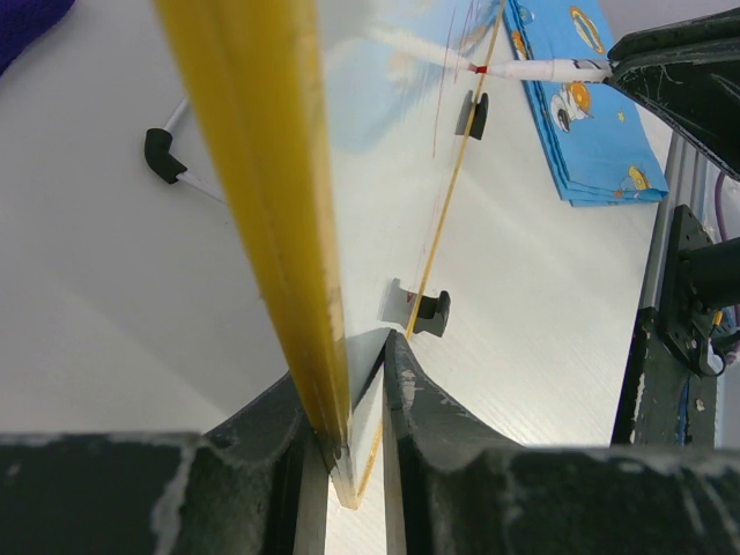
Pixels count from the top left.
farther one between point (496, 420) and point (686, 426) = point (686, 426)
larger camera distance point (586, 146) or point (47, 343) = point (586, 146)
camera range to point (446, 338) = 300 millimetres
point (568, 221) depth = 421 millimetres
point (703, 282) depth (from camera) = 484 millimetres
